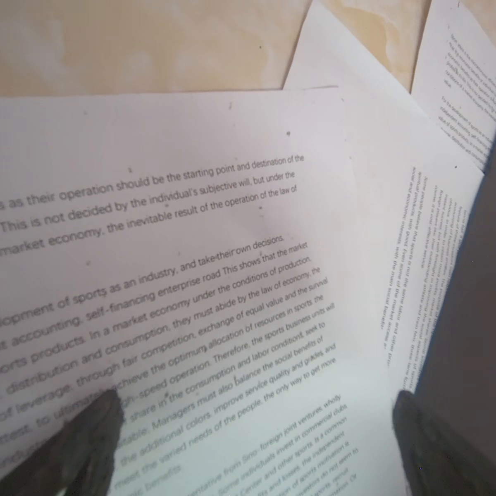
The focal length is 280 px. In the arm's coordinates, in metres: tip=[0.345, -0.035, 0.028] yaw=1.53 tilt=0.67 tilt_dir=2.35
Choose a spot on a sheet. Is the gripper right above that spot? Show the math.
Sheet: pixel (464, 76)
Where the gripper would land: (224, 379)
Offset right in the image ≈ 0.186 m
Offset up in the image ≈ 0.167 m
Image right, in the arm's axes = (cos(yaw), sin(yaw)) = (cos(1.53), sin(1.53)) = (0.041, 0.999)
Image up, in the arm's axes = (-sin(yaw), cos(yaw)) = (-0.999, 0.041)
Move = offset right × image right + offset up × image up = 0.186 × (0.041, 0.999) + 0.167 × (-0.999, 0.041) = (-0.159, 0.193) m
Goal = tip + move = (0.345, -0.035) + (-0.159, 0.193) = (0.186, 0.158) m
Length of the move = √((-0.159)² + 0.193²) = 0.250 m
Lined up (within 0.02 m)? 0.250 ≥ 0.02, so no
